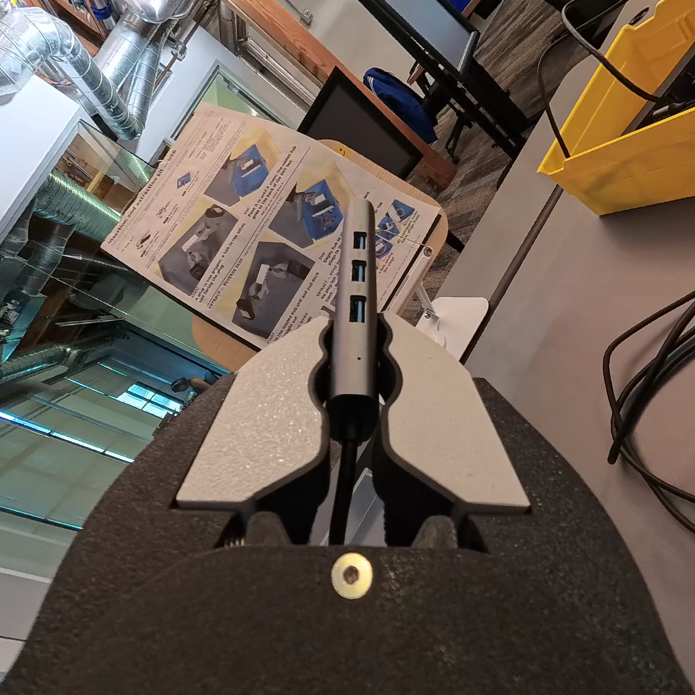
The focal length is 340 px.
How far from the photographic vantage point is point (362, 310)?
0.115m

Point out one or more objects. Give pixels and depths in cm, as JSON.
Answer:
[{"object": "yellow plastic bin", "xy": [657, 161], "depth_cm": 29.7}, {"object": "slim grey metal hub", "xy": [355, 287], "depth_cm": 12.1}]

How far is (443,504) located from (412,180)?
465.6 centimetres

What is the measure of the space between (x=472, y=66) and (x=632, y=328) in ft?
8.467

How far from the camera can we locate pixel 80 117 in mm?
2183

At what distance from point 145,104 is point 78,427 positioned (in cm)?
440.7

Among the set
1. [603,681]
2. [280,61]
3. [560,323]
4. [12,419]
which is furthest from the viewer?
[12,419]

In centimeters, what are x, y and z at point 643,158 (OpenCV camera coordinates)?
(27.7, -17.7, 30.1)

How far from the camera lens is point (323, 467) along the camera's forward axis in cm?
7.4

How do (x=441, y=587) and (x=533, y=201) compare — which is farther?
(x=533, y=201)

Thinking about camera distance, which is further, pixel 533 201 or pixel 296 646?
pixel 533 201

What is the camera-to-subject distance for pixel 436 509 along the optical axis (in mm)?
65

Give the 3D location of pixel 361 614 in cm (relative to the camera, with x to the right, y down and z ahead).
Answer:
(0.2, 3.6, 4.6)

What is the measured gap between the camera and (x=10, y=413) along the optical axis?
4.489 m

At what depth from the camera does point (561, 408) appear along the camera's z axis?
1.064ft

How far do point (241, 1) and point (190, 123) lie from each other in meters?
2.770

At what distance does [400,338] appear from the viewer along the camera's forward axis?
0.362 ft

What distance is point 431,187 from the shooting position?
3.112 meters
